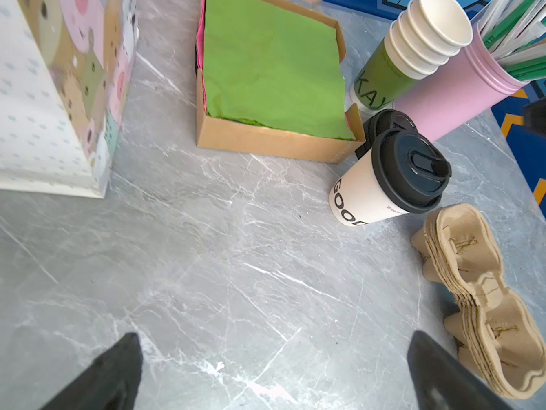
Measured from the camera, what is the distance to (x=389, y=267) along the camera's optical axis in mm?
376

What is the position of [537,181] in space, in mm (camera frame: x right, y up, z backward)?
(622, 51, -631)

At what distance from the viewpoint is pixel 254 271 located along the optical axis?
0.996 ft

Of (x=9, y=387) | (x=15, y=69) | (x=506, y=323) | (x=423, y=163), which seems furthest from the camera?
(x=506, y=323)

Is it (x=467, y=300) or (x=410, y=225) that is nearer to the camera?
(x=467, y=300)

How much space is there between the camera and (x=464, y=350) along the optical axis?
14.08 inches

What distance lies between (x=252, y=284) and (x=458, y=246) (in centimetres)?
31.0

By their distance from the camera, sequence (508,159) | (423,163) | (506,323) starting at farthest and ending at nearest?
(508,159) → (506,323) → (423,163)

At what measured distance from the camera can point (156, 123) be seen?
312 mm

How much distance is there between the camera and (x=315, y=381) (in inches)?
11.54

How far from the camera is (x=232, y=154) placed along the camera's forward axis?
33.6 centimetres

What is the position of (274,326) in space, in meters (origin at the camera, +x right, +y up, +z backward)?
(0.002, -0.119, -0.295)

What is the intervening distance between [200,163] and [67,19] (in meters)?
0.184

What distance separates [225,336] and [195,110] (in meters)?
0.242

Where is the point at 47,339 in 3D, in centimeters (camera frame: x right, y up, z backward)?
(-17.8, -9.9, -22.5)

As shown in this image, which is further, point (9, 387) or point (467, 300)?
point (467, 300)

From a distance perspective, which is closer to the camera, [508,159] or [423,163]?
[423,163]

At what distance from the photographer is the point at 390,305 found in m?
0.358

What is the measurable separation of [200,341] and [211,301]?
0.111 feet

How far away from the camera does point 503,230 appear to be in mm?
503

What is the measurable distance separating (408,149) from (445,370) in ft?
0.774

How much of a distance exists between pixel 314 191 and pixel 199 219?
15.5 cm

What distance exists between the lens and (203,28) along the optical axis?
0.325 meters
